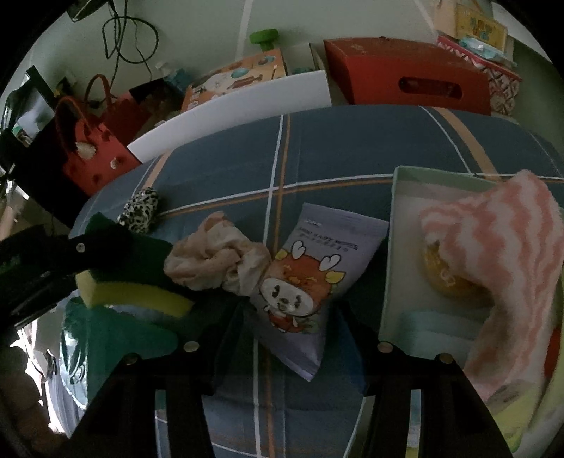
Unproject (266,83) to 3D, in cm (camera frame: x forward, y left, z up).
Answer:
(25.2, 2.8, 24.5)

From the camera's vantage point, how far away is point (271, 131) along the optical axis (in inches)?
9.49

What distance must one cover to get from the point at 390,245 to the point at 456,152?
0.541ft

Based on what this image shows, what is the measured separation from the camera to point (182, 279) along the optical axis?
0.408ft

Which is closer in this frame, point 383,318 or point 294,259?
point 383,318

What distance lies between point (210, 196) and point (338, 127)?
6.42 inches

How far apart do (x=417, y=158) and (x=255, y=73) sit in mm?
335

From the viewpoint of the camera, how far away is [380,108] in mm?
219

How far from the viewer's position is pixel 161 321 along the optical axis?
164 mm

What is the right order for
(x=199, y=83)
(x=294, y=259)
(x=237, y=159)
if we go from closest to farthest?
(x=294, y=259)
(x=237, y=159)
(x=199, y=83)

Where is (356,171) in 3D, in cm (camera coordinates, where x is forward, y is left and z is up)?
(17.8, -6.4, 7.0)

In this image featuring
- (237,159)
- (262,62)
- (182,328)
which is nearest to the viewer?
(182,328)

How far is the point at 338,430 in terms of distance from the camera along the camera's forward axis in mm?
97

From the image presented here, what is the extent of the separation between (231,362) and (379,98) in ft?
1.378

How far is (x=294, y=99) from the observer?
273mm

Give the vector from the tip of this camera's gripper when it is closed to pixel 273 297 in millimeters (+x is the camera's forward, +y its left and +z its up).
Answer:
(-11, 8, 9)

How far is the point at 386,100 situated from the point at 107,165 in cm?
62.6

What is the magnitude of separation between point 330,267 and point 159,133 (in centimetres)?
39.9

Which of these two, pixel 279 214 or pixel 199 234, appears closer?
pixel 199 234

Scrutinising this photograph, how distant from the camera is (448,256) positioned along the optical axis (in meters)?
0.079

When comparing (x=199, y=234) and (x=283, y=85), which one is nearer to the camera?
(x=199, y=234)

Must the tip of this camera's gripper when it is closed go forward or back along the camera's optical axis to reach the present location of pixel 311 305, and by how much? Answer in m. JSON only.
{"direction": "back", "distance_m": 0.025}

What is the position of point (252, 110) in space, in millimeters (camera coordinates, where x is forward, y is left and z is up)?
(288, 52, 218)

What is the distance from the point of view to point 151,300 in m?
0.113

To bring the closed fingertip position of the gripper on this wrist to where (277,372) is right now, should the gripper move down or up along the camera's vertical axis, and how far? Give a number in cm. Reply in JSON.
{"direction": "down", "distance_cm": 4.4}

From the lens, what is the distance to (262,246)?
0.150 meters

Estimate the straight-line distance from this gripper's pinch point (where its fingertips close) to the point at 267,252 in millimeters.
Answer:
41
